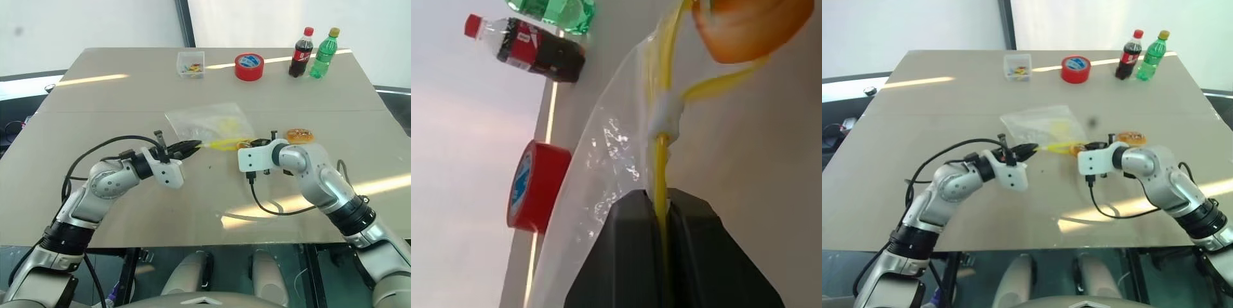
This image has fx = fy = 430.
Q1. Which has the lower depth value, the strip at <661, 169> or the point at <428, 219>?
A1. strip at <661, 169>

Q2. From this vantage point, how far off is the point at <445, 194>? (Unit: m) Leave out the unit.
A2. 0.869

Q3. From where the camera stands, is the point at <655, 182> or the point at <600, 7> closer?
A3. point at <655, 182>

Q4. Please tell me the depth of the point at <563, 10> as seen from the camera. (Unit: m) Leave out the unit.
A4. 0.615

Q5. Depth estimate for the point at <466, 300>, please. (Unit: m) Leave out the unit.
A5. 0.839

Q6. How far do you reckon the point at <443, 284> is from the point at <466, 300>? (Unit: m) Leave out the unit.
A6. 0.054

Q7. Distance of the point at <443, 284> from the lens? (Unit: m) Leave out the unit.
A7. 0.827

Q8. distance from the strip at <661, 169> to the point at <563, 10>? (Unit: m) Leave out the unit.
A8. 0.573

